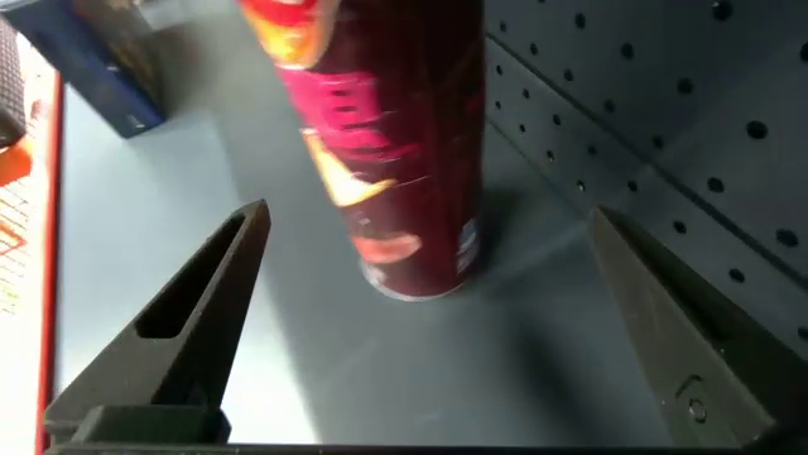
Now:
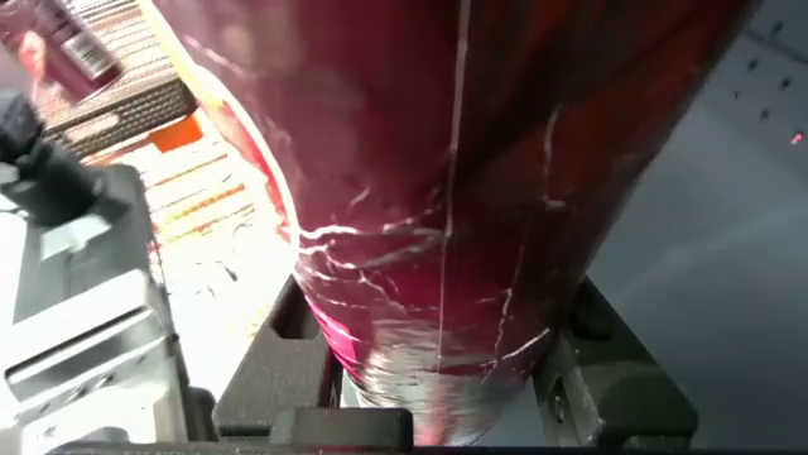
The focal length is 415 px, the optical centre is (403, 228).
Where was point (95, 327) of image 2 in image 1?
out of view
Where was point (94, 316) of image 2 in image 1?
out of view
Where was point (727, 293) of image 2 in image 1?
[457, 361]
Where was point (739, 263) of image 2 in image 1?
[478, 319]
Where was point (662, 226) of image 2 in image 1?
hidden
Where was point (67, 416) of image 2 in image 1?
out of view
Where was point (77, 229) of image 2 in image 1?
out of view
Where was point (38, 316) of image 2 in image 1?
out of view
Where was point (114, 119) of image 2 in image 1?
out of view
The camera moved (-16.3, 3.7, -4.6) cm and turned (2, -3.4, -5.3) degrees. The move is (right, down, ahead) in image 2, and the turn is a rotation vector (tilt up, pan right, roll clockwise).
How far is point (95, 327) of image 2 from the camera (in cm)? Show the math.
Same point in image 1: out of view, so can't triangulate
Estimated depth ≈ 41.4 cm
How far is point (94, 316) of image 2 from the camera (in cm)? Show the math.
Same point in image 1: out of view, so can't triangulate
Estimated depth ≈ 41.4 cm
